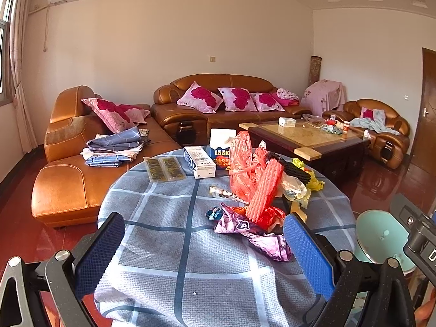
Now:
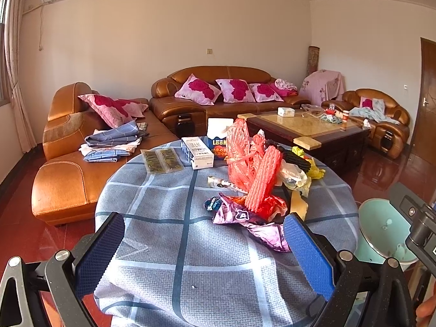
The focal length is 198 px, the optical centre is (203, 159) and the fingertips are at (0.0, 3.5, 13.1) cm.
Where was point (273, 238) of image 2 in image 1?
[272, 248]
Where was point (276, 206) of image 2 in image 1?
[276, 217]
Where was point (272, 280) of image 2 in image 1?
[270, 289]
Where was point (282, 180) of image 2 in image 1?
[283, 191]
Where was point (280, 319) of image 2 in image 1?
[278, 325]
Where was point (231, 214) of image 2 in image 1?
[233, 224]
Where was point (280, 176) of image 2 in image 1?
[280, 188]
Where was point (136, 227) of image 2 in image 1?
[139, 234]
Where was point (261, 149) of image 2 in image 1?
[263, 161]
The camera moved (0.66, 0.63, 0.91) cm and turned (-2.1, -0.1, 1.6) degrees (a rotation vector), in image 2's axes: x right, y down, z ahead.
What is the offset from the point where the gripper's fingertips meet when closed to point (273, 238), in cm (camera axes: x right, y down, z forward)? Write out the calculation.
Same point in image 1: (272, 248)
Lens distortion: too large to triangulate
Depth by eye ≈ 26.5 cm
Right of the camera ≈ 10.3 cm
Down from the camera ≈ 11.8 cm
From the fingertips = (right, down, depth) - fingertips = (10.3, 11.8, 26.5) - (0.0, 3.5, 13.1) = (10.3, 8.3, 13.4) cm
Between the fingers? no
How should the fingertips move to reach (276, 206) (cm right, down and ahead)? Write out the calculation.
Same point in image 1: (276, 217)
Lens distortion: small
Corrected for the turn = (276, 217) rotated by (2.1, 0.1, -1.6) degrees = (277, 207)
Disparity in x = 277 - 276 = 1 px, too small to triangulate
Depth by eye ≈ 33.5 cm
Right of the camera ≈ 13.1 cm
Down from the camera ≈ 8.5 cm
From the fingertips = (right, down, depth) - fingertips = (13.1, 8.5, 33.5) - (0.0, 3.5, 13.1) = (13.1, 5.0, 20.4) cm
Between the fingers? no
